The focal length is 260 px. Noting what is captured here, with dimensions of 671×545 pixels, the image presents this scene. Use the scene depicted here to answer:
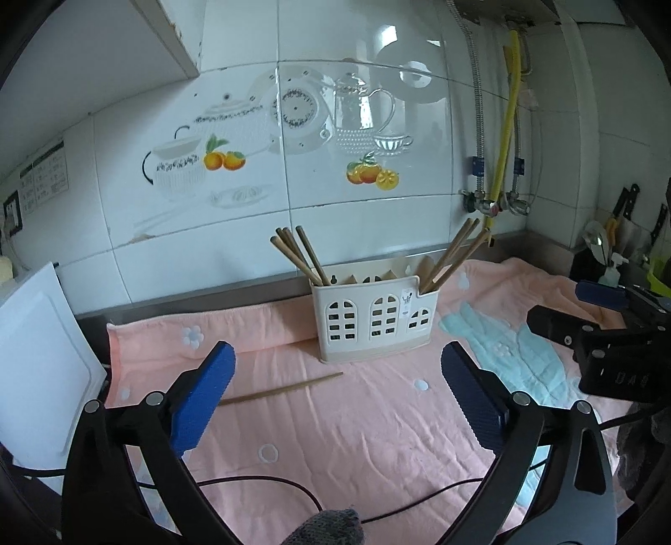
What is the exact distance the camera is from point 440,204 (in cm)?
48.6

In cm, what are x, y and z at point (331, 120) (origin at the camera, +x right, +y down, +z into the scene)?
(-1.0, -24.1, 36.2)

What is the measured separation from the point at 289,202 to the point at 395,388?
1.069 feet

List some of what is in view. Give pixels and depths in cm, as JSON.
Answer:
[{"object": "pink towel", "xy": [336, 428], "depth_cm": 28.3}, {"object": "loose chopstick", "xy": [280, 389], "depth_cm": 34.5}, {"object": "holder", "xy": [373, 319], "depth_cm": 36.6}]

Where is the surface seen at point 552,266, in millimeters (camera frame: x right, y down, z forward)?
(581, -12, 519)

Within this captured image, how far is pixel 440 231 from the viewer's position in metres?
0.514

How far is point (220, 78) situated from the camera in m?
0.279

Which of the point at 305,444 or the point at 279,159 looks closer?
the point at 305,444

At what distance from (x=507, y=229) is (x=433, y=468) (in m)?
0.602

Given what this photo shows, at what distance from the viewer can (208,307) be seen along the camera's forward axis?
1.302 feet

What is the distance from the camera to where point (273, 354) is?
1.352 feet

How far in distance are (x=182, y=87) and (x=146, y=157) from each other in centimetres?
12.2

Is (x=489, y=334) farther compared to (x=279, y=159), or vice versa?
(x=489, y=334)

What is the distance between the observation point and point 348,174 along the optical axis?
0.408 meters

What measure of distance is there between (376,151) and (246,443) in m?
0.482

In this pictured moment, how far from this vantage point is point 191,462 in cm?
21.9

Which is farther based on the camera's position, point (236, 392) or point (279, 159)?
point (279, 159)

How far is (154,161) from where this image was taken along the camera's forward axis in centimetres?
29.7
